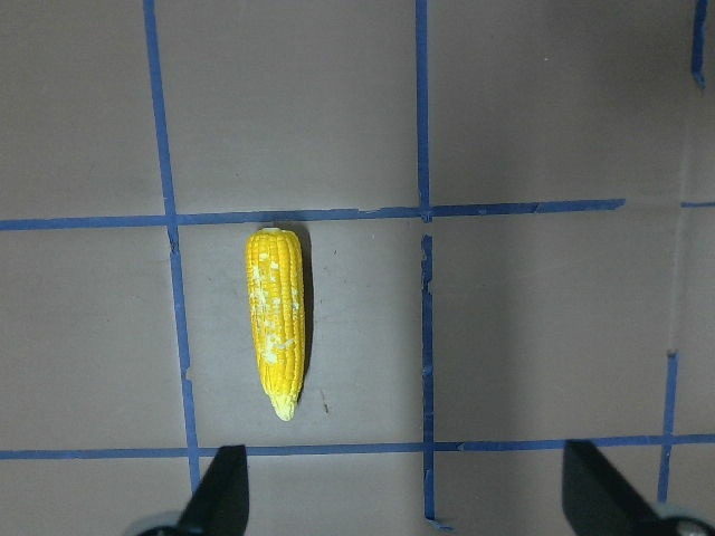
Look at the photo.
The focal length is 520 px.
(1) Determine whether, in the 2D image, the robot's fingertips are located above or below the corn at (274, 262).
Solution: Below.
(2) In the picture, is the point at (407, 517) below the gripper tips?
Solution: Yes.
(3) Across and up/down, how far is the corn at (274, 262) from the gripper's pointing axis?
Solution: 88 millimetres to the left, 32 millimetres up.
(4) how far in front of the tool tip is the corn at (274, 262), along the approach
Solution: 283 millimetres.
